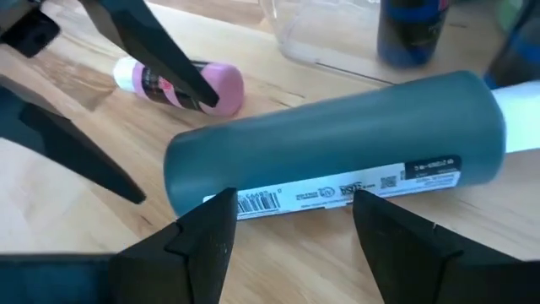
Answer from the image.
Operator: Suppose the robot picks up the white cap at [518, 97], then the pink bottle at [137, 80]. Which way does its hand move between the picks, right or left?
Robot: left
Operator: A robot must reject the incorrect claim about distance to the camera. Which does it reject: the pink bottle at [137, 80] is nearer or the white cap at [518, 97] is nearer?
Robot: the pink bottle is nearer
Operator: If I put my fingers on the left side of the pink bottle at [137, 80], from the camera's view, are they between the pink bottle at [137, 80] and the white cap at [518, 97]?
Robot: no
